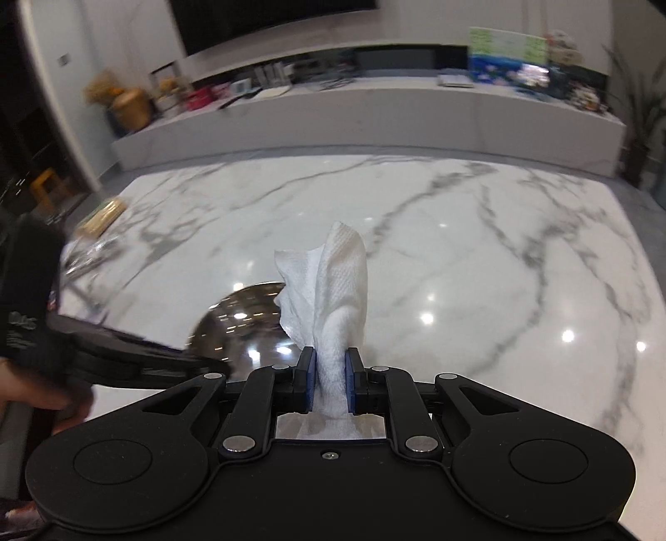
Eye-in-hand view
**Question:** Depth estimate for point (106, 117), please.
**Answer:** 1.89 m

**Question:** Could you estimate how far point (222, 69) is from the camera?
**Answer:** 1.59 m

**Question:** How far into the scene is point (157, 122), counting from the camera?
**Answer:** 1.87 m

